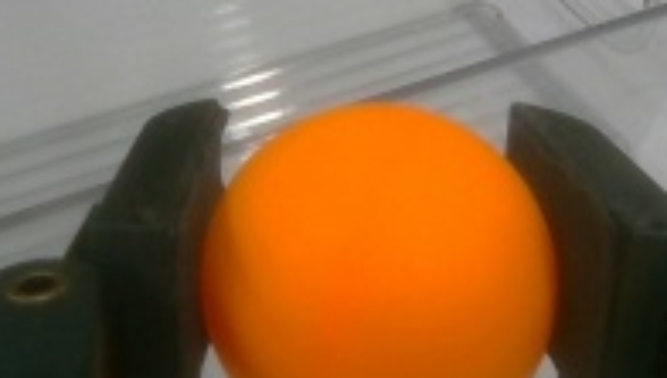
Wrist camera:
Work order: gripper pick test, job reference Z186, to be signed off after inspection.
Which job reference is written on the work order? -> Job reference Z186
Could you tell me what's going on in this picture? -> A smooth, bright orange ball sits between the two dark jaws of a gripper. Behind it is some clear, ridged plastic on a pale grey surface, with a few bright reflections on it.
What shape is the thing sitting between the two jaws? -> It is round, like a sphere.
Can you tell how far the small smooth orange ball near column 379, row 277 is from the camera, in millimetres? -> Seen from the camera, the small smooth orange ball near column 379, row 277 lies at a depth of 69 millimeters.
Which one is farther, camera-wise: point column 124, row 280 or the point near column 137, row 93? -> Of point column 124, row 280 and the point near column 137, row 93, the camera is farther from the point near column 137, row 93.
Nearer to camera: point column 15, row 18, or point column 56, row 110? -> Between point column 56, row 110 and point column 15, row 18, the nearer to the camera turns out to be point column 15, row 18.
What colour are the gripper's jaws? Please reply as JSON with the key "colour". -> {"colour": "dark grey"}
